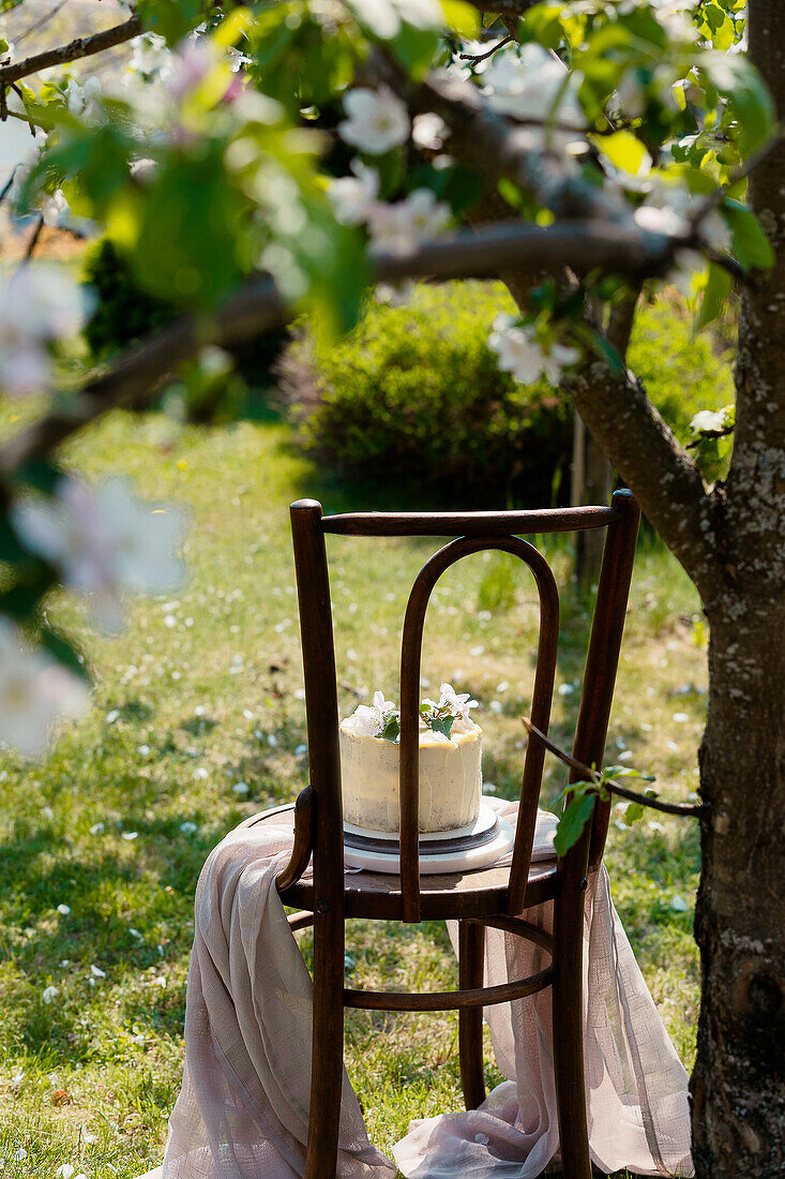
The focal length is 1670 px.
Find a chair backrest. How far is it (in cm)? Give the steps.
Location: (411, 650)
Edges: (323, 908), (553, 508)
Size in the image = sqrt((553 - 323)^2 + (908 - 508)^2) = 461 px
Actual size: about 52.0 cm
Distance = focal length * actual size / size in the image = 1670 * 52.0 / 461 = 188.4 cm
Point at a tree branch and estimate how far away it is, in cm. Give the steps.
Location: (595, 379)
Edges: (378, 55), (709, 592)
Size in the image = sqrt((709 - 378)^2 + (592 - 55)^2) = 631 px
Actual size: about 62.3 cm
Distance = focal length * actual size / size in the image = 1670 * 62.3 / 631 = 164.9 cm
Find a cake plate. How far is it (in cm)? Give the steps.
Location: (433, 847)
Edges: (343, 853), (514, 839)
Size in the image = sqrt((514 - 343)^2 + (853 - 839)^2) = 172 px
Actual size: about 20.9 cm
Distance = focal length * actual size / size in the image = 1670 * 20.9 / 172 = 202.9 cm
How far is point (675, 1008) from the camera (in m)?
2.596
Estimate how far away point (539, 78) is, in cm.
135.8
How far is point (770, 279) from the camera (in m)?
1.637
